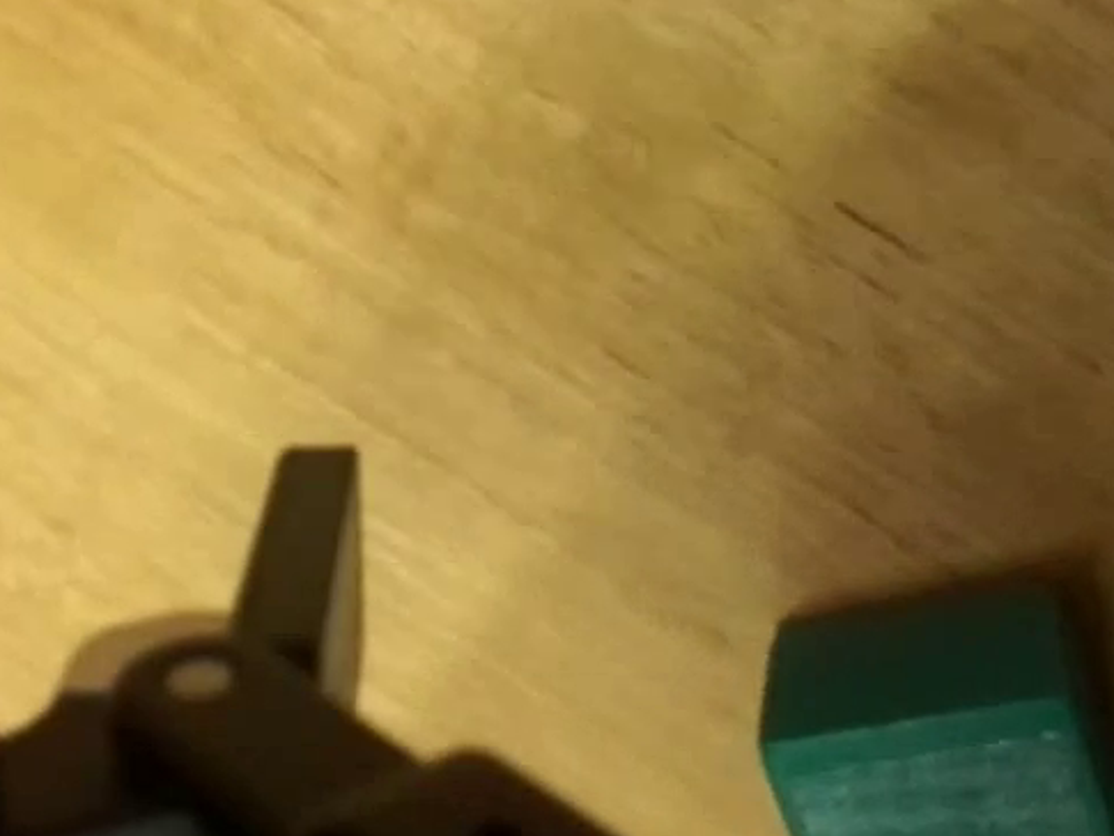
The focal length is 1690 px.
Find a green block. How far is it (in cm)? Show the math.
Position in the image: (924, 736)
Opposite edges: (767, 778), (1096, 724)
Size in the image = √((1096 - 767)² + (778 - 724)²) = 333 px
Real size ≈ 4.1 cm
Distance from the camera = focal length × real size / size in the image = 1690 × 4.1 / 333 = 20.8 cm
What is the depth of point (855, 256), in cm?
21.3
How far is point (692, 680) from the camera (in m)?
0.245
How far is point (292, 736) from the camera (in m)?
0.107
